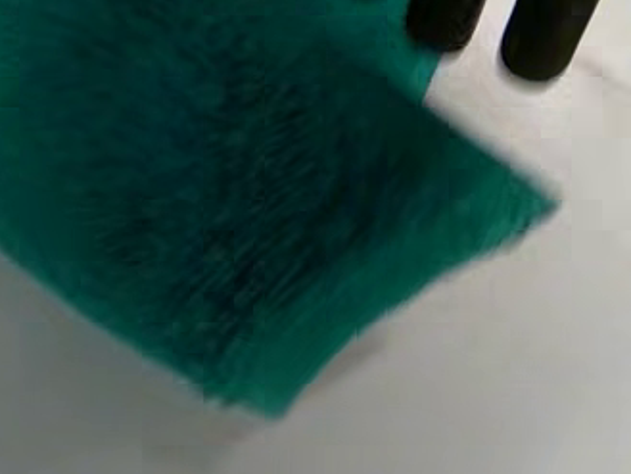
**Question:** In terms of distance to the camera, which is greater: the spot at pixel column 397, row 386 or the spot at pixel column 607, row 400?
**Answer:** That's the spot at pixel column 607, row 400.

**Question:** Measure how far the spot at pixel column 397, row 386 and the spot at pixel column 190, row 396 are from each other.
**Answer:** It's about 4.7 centimeters.

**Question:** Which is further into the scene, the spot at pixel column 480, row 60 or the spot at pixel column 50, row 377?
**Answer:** The spot at pixel column 480, row 60 is deeper.

